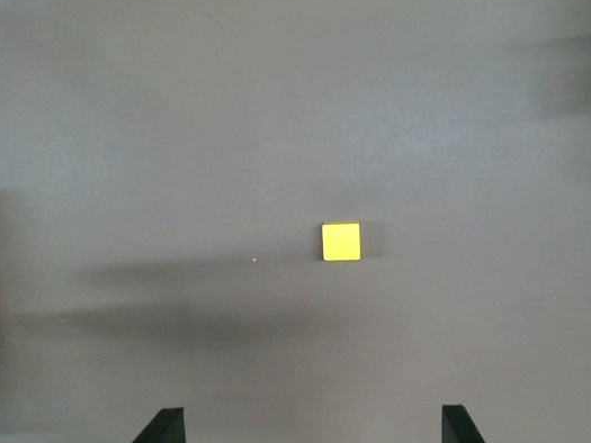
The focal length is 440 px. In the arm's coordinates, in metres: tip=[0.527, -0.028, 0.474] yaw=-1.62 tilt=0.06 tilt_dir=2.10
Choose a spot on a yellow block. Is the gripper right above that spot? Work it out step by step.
Yellow block: at (341, 236)
Spot straight below the gripper: (347, 253)
Offset right in the image ≈ -0.008 m
Offset up in the image ≈ 0.023 m
Image right, in the arm's axes = (cos(yaw), sin(yaw)) = (cos(-1.62), sin(-1.62)) = (-0.049, -0.999)
Image up, in the arm's axes = (-sin(yaw), cos(yaw)) = (0.999, -0.049)
Move = offset right × image right + offset up × image up = -0.008 × (-0.049, -0.999) + 0.023 × (0.999, -0.049) = (0.023, 0.007) m
Goal = tip + move = (0.527, -0.028) + (0.023, 0.007) = (0.550, -0.021) m
Distance to move = √(0.023² + 0.007²) = 0.024 m
Lined up (within 0.02 m)? 0.024 ≥ 0.02, so no
